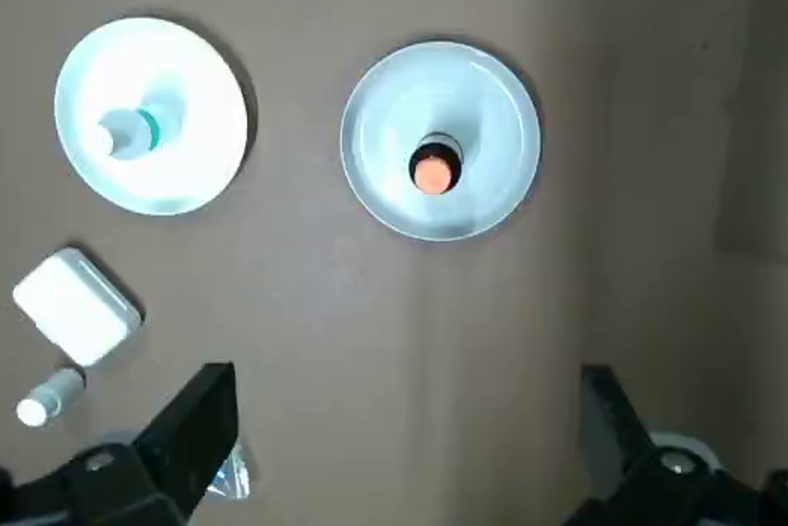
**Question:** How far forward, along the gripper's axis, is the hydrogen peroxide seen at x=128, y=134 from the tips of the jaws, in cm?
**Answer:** 35.2 cm.

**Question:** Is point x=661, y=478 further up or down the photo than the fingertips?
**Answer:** Down.

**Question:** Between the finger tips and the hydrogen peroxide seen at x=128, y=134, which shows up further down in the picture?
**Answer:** The finger tips.

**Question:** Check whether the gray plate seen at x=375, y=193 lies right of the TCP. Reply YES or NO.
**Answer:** NO.

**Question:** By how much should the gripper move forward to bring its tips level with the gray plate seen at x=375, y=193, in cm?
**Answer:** 40.5 cm.

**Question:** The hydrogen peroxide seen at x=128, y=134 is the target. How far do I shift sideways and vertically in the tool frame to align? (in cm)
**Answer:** Left: 27.0 cm / up: 4.9 cm.

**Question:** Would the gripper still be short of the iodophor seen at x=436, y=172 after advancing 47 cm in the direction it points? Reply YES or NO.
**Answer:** NO.

